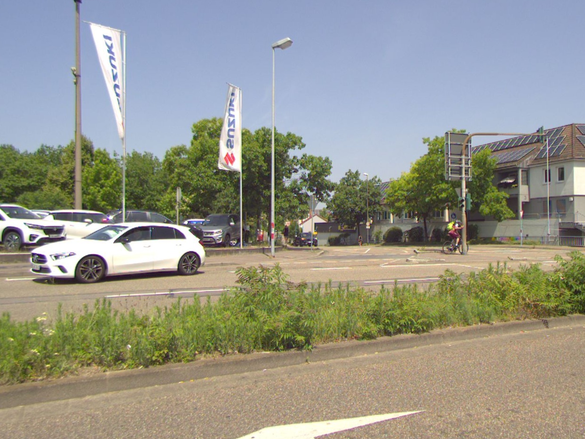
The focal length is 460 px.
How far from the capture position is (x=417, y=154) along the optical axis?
49.8 metres

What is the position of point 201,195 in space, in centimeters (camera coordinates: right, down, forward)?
(-766, -198, 3982)

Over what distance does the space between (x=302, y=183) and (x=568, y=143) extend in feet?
93.5

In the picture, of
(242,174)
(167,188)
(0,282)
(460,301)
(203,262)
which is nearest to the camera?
(460,301)

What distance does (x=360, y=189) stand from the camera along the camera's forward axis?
70370mm

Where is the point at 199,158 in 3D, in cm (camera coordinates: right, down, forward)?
(-789, -501, 4014)

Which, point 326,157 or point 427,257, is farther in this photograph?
point 326,157

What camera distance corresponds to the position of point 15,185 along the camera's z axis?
6585 cm

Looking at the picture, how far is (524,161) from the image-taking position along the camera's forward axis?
46147mm

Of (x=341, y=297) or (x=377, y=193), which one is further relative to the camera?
(x=377, y=193)

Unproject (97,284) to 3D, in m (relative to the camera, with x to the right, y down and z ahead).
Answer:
(-4.20, 1.36, 10.24)

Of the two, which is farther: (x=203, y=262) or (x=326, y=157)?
(x=326, y=157)

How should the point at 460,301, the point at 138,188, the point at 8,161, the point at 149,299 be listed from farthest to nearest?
the point at 138,188, the point at 8,161, the point at 149,299, the point at 460,301

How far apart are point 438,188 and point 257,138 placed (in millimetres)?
24146

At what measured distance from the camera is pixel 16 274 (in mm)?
12047

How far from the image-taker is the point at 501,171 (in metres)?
48.9

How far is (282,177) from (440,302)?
27425mm

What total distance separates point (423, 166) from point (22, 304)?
44.3 meters

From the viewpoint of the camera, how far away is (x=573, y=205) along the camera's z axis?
137 ft

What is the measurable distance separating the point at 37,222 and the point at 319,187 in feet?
62.3

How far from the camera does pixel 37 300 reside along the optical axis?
330 inches

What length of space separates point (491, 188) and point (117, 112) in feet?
122

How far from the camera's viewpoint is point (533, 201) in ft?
150
